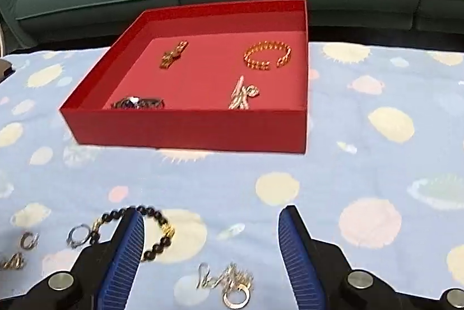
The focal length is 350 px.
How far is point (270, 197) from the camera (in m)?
0.259
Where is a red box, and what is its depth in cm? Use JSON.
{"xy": [195, 87], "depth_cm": 39.3}
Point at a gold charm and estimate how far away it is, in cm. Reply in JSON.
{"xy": [241, 95], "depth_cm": 34.7}
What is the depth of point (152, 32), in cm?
50.4
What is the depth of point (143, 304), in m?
0.207
